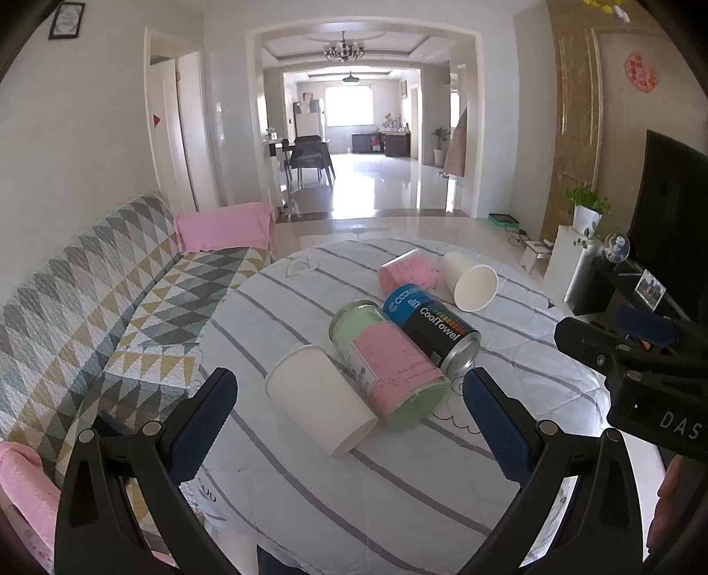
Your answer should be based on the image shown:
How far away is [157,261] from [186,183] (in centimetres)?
152.7

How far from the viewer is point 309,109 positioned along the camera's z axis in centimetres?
453.8

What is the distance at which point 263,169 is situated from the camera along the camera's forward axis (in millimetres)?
2447

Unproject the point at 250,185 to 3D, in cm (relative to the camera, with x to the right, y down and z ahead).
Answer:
(-97.1, -104.7, 244.2)

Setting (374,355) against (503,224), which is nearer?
(374,355)

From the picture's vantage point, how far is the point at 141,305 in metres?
0.99

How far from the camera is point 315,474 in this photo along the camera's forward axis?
195 millimetres

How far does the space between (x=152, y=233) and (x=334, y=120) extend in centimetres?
479.8

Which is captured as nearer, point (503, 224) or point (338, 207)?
point (503, 224)

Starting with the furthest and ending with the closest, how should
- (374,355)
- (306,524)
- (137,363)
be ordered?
(137,363) > (374,355) > (306,524)

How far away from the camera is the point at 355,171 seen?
4457mm

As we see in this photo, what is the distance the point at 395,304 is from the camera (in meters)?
0.31

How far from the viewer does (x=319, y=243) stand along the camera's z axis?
242.8 centimetres

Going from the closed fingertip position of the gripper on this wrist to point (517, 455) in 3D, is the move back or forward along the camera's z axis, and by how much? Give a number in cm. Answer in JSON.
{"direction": "back", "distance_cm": 7.3}

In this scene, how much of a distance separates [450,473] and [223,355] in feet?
0.96

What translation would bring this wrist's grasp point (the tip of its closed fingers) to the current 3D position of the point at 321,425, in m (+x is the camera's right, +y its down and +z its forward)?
(-0.021, 0.069, 0.063)

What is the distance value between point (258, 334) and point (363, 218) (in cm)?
270.0

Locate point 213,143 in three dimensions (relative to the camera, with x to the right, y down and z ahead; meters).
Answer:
(-1.309, -1.445, 2.142)

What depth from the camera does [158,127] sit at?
1728mm

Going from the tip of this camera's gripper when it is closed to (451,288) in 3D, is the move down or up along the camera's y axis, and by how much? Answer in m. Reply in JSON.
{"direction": "up", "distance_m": 0.039}

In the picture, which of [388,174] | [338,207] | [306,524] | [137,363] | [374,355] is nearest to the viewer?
[306,524]

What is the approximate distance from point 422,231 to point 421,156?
3.14 metres

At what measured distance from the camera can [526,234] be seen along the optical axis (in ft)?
7.52

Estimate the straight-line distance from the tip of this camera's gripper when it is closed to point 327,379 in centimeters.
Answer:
9.9

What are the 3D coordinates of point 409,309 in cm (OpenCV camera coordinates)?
(6.8, 2.0, 29.6)

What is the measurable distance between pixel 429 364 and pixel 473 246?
2.22 m

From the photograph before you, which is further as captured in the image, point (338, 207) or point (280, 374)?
point (338, 207)
